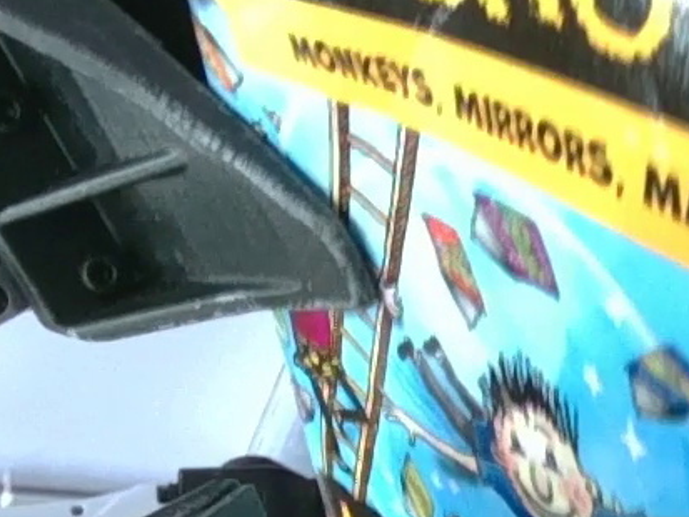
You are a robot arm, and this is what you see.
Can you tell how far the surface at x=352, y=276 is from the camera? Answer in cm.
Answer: It's roughly 14.1cm from the lens.
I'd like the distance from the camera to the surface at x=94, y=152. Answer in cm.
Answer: About 18.7cm.
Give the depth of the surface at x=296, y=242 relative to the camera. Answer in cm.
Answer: Roughly 15.0cm.
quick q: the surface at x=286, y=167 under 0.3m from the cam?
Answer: Yep
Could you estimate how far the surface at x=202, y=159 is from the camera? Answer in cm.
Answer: The camera is 16.0cm from the surface at x=202, y=159.
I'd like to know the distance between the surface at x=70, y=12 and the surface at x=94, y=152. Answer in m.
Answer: I get 0.028m.
